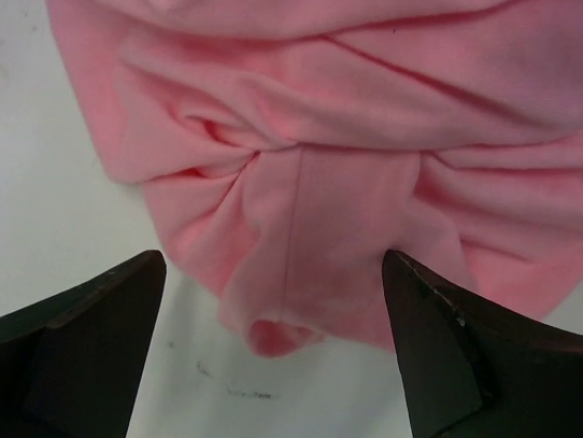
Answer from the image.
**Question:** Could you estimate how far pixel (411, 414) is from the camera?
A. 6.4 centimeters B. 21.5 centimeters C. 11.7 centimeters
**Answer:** C. 11.7 centimeters

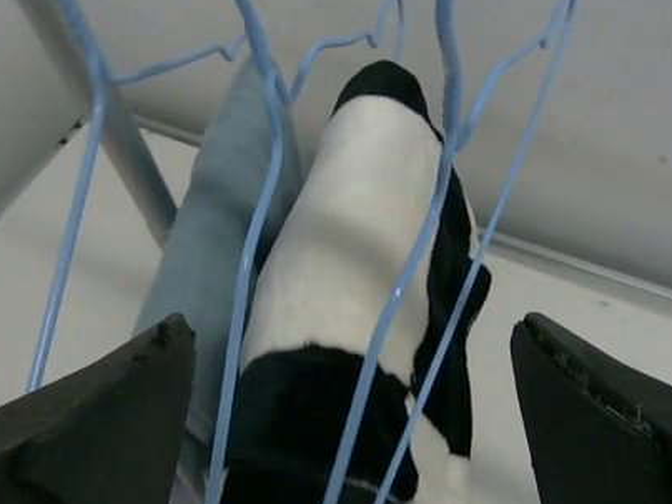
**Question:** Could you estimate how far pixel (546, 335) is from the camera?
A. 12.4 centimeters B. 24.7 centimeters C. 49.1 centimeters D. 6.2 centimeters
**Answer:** A. 12.4 centimeters

